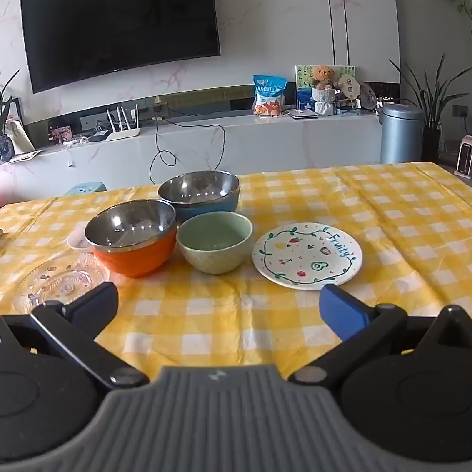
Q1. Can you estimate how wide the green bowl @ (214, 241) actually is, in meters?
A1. Approximately 0.095 m.

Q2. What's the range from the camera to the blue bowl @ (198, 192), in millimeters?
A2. Approximately 513 mm.

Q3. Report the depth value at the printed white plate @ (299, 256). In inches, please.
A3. Approximately 15.6 in.

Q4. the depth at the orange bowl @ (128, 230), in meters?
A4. Approximately 0.431 m.

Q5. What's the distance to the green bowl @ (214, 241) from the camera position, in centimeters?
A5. Approximately 42.6 cm.

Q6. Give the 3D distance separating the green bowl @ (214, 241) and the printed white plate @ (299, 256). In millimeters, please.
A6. Approximately 117 mm.

